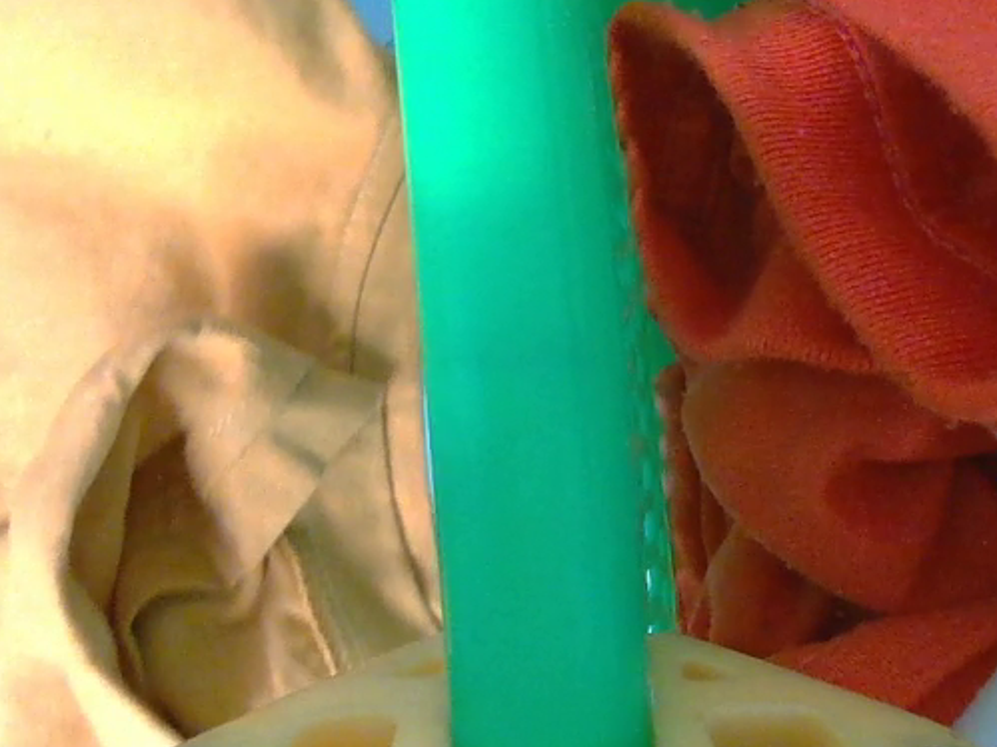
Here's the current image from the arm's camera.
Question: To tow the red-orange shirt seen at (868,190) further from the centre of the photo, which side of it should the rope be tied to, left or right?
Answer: right

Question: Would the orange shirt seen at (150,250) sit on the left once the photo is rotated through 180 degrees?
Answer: no

